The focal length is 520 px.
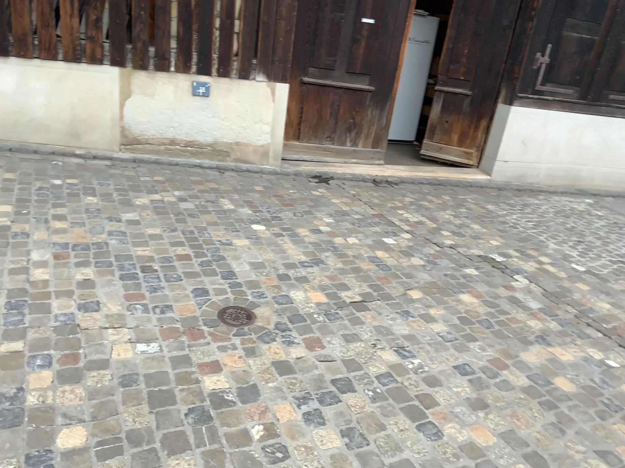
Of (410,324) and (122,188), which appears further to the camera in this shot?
(122,188)

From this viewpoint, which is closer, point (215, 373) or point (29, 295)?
point (215, 373)

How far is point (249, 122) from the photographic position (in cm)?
480

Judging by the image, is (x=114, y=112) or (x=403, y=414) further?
(x=114, y=112)

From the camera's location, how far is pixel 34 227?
3.04m

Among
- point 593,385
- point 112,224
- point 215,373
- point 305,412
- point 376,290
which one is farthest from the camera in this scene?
point 112,224

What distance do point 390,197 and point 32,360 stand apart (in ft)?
11.4

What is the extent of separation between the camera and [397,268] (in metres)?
3.33

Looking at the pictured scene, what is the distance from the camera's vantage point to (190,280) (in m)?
2.78

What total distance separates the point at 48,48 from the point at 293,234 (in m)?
2.44

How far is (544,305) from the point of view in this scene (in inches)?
122

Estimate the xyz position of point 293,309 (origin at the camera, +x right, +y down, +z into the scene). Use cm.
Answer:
(-7, 39, 266)

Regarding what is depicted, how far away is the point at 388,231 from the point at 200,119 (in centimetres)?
200

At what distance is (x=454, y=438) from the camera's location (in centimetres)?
196

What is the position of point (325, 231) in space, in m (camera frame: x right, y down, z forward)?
(0.12, -0.02, 3.75)

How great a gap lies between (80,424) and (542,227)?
13.7 ft

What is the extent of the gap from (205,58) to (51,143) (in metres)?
1.48

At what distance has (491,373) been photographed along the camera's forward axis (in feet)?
7.78

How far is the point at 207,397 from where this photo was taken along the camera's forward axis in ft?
6.49

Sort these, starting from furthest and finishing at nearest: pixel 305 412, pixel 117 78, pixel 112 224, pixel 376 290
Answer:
1. pixel 117 78
2. pixel 112 224
3. pixel 376 290
4. pixel 305 412

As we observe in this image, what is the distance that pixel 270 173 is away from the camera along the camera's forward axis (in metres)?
4.82

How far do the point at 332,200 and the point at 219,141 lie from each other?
1.21 metres

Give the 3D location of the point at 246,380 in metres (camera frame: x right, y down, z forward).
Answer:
(-0.25, 0.59, 2.10)
